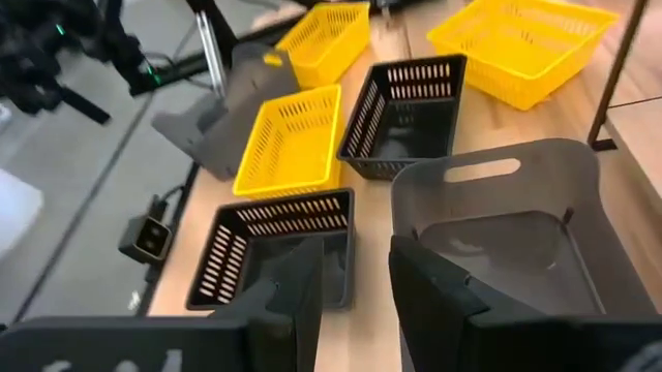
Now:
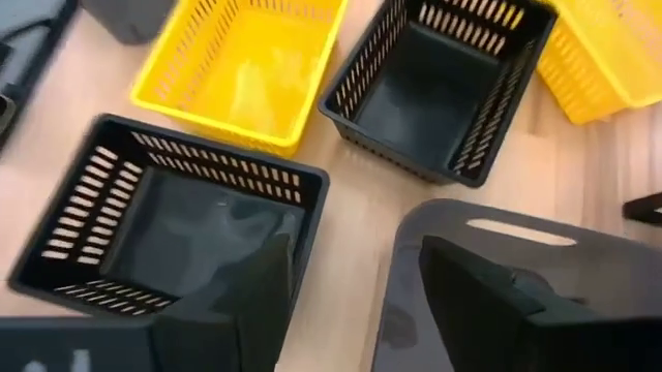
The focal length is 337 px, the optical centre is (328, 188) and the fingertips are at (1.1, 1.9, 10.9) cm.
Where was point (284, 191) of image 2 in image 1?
[334, 218]
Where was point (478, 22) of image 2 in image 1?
[428, 82]
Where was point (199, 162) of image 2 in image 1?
[277, 219]
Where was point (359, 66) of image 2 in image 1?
[357, 131]
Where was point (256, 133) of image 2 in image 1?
[306, 182]
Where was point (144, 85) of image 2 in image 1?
[239, 183]
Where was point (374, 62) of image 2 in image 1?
[370, 128]
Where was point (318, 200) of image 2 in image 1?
[349, 211]
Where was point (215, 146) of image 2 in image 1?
[284, 199]
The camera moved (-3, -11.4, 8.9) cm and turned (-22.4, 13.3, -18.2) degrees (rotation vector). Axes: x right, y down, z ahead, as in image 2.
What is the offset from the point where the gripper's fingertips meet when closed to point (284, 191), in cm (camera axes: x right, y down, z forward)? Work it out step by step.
In image 1: (334, 218)
Lens distortion: small
Corrected for the turn = (334, 218) rotated by (22.4, -13.3, 18.2) degrees = (265, 71)
Disparity in y = 71 − 191 = -120 px
Pixels from centre = 71 − 188 = -117 px
Depth = (focal length × move down − pixels from centre × move ahead) / disparity = (337 × (-11.4) − (-117) × 8.9) / (-120) = (-3841.8 − (-1041.3)) / (-120) = -2800.5 / (-120) = 23.3 cm
Right of the camera = (x − centre x) × depth / focal length = (284 − 328) × 23.3 / 337 = -3.0 cm
Down from the camera = (y − centre y) × depth / focal length = (191 − 188) × 23.3 / 337 = 0.2 cm
Offset = (right, down, depth) − fingertips = (-3.0, 0.2, 23.3) − (1.1, 1.9, 10.9) = (-4.1, -1.7, 12.4) cm
Between the fingers? no
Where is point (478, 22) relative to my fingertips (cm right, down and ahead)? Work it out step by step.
In image 1: (428, 82)
Lens distortion: small
Corrected for the turn = (428, 82) rotated by (22.4, -13.3, 18.2) degrees = (414, -45)
Disparity in y = -45 − 22 = -67 px
Pixels from centre = -45 − 188 = -233 px
Depth = (focal length × move down − pixels from centre × move ahead) / disparity = (337 × (-11.4) − (-233) × 8.9) / (-67) = (-3841.8 − (-2073.7)) / (-67) = -1768.1 / (-67) = 26.4 cm
Right of the camera ≈ 11.9 cm
Down from the camera ≈ -13.2 cm
Offset = (right, down, depth) − fingertips = (11.9, -13.2, 26.4) − (1.1, 1.9, 10.9) = (10.8, -15.1, 15.5) cm
Between the fingers? no
